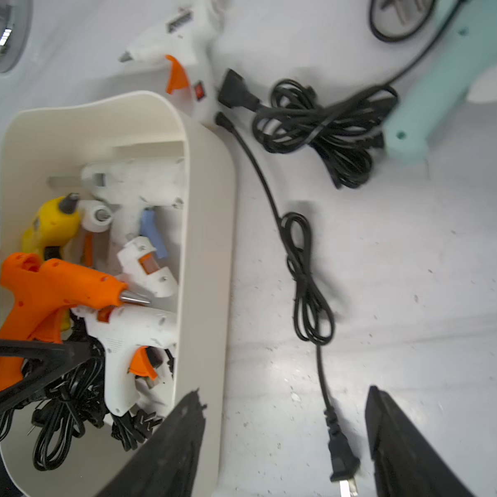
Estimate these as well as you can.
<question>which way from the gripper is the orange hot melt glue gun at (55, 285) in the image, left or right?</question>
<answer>left</answer>
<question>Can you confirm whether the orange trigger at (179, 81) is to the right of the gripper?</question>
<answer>No</answer>
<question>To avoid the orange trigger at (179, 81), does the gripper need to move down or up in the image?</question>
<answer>down</answer>
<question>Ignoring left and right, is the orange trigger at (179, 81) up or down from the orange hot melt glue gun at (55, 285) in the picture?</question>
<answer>up</answer>
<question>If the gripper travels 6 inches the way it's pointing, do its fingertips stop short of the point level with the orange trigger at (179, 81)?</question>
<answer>Yes</answer>
